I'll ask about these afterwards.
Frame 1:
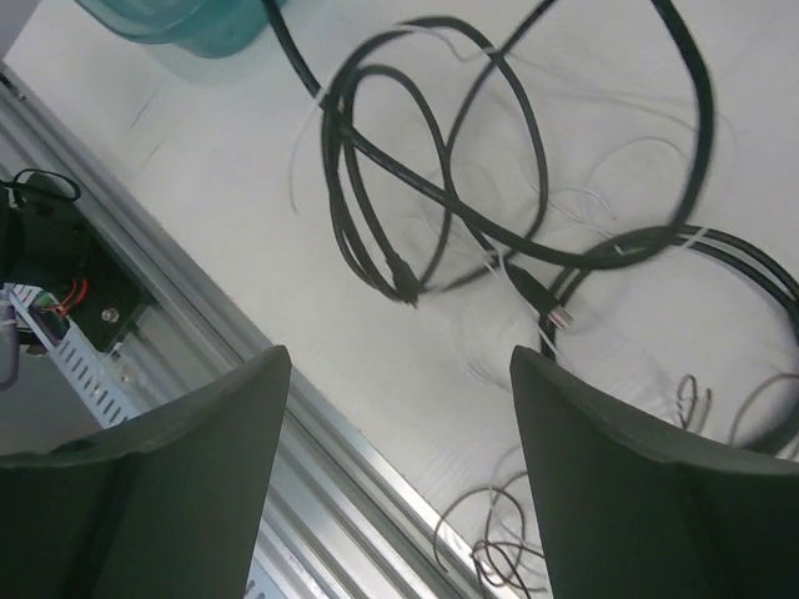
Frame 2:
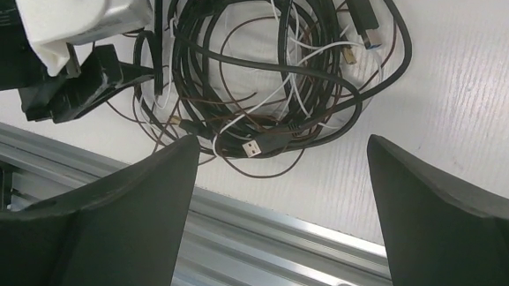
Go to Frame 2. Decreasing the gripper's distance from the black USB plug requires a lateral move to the right.
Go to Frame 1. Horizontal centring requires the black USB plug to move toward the left.
